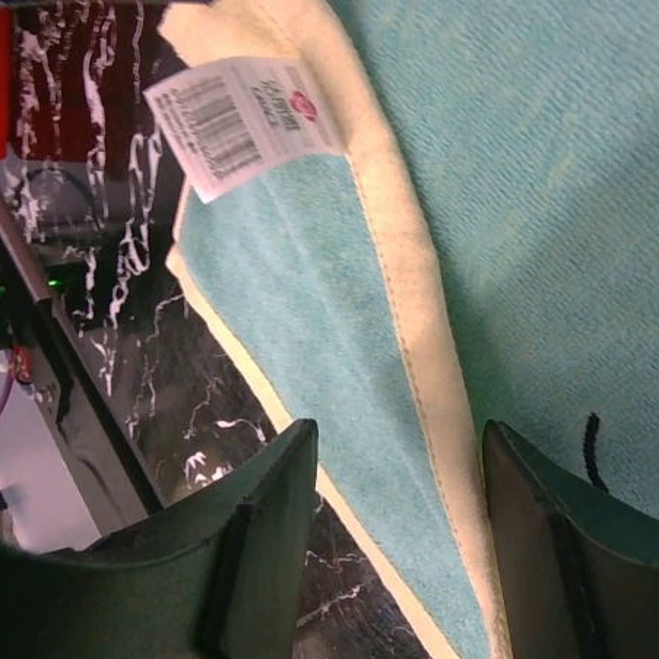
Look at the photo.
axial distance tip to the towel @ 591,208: 2.2 centimeters
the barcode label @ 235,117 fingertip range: 9.0 centimeters
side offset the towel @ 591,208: right by 4.1 centimeters
